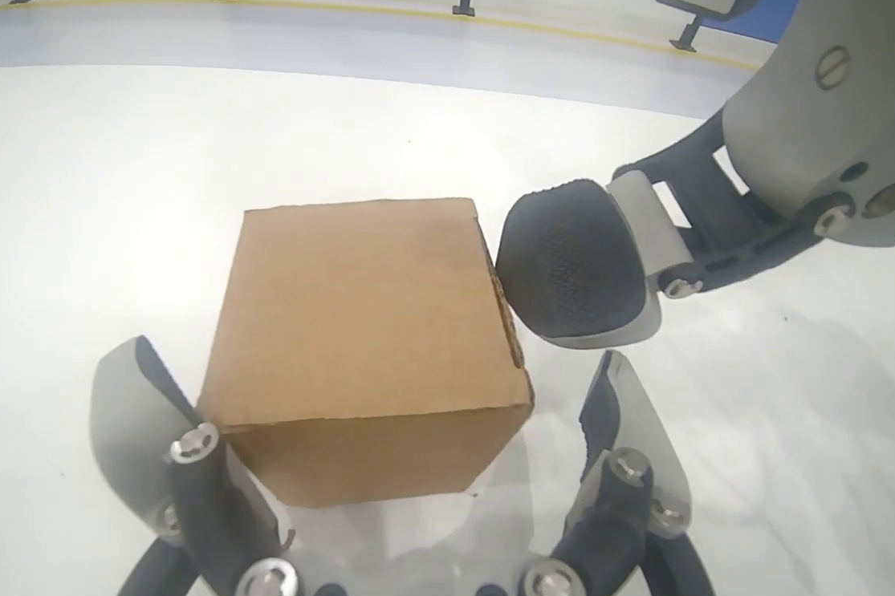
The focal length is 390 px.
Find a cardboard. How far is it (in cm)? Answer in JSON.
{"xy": [365, 371], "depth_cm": 9.6}
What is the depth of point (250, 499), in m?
0.08
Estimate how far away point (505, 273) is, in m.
0.13
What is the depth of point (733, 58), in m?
2.30
